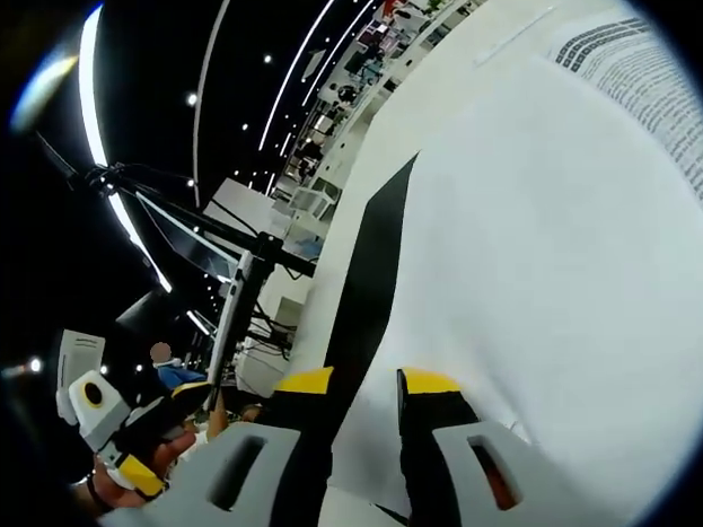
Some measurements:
pixel (x=524, y=428) distance to camera - 0.05m
pixel (x=524, y=428) to pixel (x=435, y=372) dist - 0.06m
pixel (x=548, y=175) z-depth - 0.08m
farther target (the page at (x=534, y=218), pixel (x=410, y=87)) - Pixel (x=410, y=87)
depth reading for pixel (x=184, y=237) - 0.35m
measured distance the page at (x=534, y=218) to pixel (x=184, y=237) - 0.46m
further back: pixel (x=435, y=372) or pixel (x=423, y=253) - Pixel (x=423, y=253)
